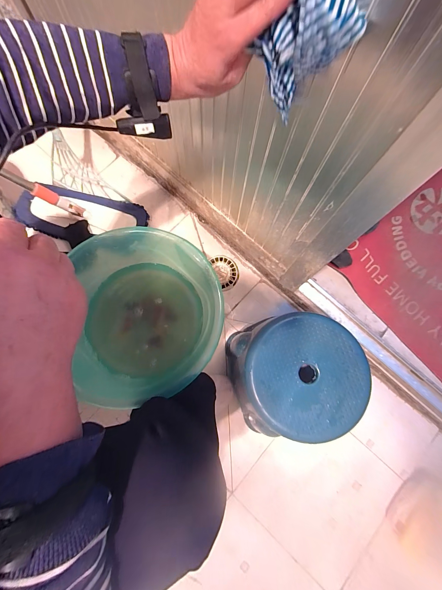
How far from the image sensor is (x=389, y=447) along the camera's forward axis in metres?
0.647

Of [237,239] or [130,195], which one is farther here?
[130,195]

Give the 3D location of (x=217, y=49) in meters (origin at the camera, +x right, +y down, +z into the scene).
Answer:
(-0.003, -0.250, 0.261)

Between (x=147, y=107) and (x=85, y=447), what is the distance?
35.1 cm

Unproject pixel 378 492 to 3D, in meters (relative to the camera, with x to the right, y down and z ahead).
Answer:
(0.382, 0.477, 0.619)

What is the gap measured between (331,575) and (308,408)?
0.430 m

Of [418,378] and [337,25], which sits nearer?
[337,25]

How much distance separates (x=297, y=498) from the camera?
610 millimetres

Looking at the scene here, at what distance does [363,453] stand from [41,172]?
125.4 centimetres

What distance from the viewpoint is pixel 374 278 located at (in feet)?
2.405

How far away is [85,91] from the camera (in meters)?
0.278

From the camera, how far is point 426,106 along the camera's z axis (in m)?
0.223

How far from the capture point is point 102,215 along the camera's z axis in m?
0.745

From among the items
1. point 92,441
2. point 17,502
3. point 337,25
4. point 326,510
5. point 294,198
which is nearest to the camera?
point 17,502

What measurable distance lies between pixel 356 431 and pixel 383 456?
83 millimetres

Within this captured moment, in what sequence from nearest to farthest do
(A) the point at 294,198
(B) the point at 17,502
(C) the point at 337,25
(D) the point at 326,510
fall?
(B) the point at 17,502 → (C) the point at 337,25 → (A) the point at 294,198 → (D) the point at 326,510

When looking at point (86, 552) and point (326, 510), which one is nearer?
point (86, 552)

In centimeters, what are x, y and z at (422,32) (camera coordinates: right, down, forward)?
(15.8, -20.6, 20.0)

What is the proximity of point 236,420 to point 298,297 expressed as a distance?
358 mm

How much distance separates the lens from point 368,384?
0.463m

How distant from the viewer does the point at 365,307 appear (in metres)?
0.708

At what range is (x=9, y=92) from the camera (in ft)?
0.829

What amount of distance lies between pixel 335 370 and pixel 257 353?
147 millimetres
